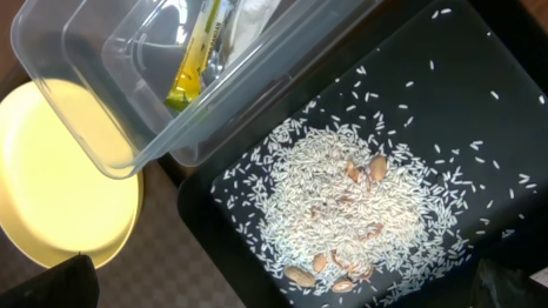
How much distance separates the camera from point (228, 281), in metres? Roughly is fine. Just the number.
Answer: 0.32
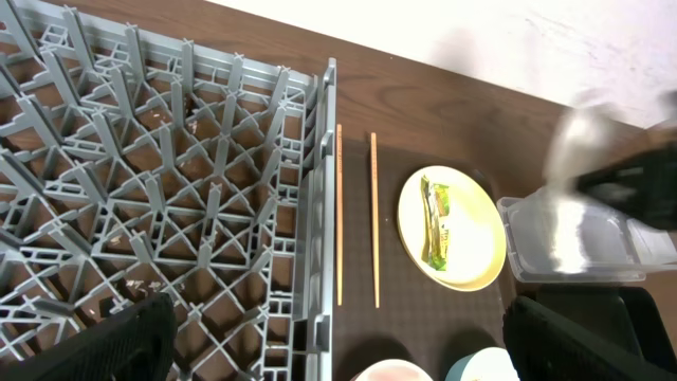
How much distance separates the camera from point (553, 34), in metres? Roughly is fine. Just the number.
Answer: 0.60
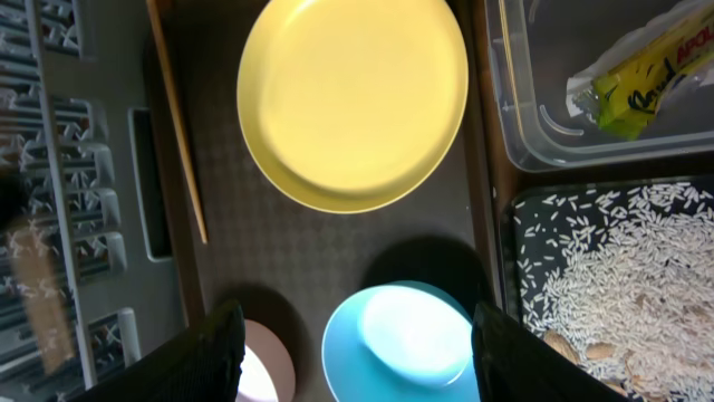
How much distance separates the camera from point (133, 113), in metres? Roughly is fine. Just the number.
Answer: 0.34
